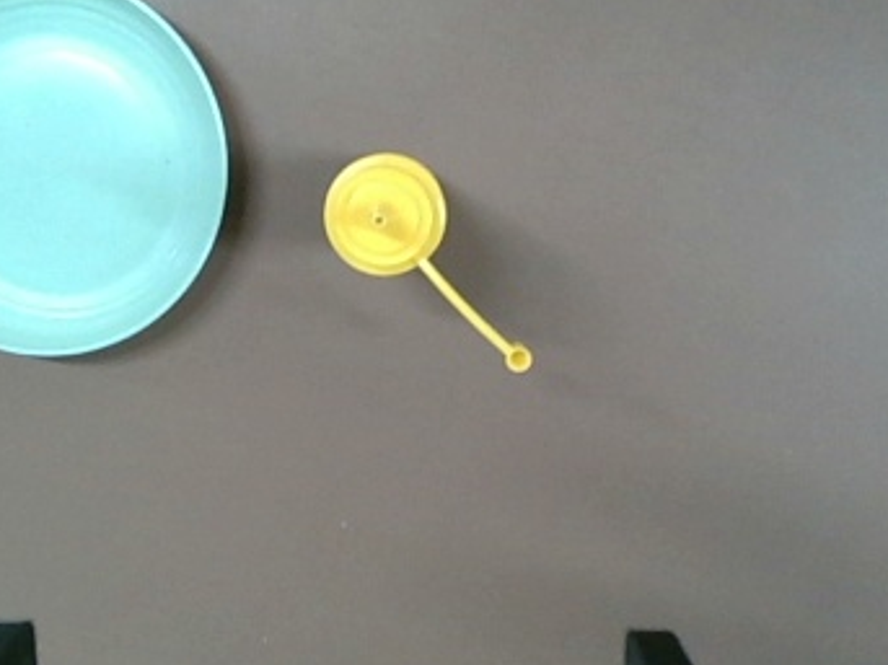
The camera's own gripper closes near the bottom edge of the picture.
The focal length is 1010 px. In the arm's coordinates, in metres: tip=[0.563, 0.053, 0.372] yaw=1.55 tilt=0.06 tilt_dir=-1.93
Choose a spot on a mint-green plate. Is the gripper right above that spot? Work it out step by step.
Mint-green plate: pixel (40, 138)
Spot straight below the gripper: (419, 330)
Gap right in the image ~ -0.200 m
Gap up in the image ~ 0.104 m
Image right, in the arm's axes = (cos(yaw), sin(yaw)) = (cos(1.55), sin(1.55)) = (0.021, 1.000)
Image up, in the arm's axes = (-sin(yaw), cos(yaw)) = (-1.000, 0.021)
Move = gap right * image right + gap up * image up = -0.200 * (0.021, 1.000) + 0.104 * (-1.000, 0.021) = (-0.108, -0.198) m
New position = tip + move = (0.563, 0.053) + (-0.108, -0.198) = (0.455, -0.145) m
Length of the move = sqrt((-0.108)**2 + (-0.198)**2) = 0.226 m
Lined up (within 0.02 m)? 0.226 >= 0.02, so no
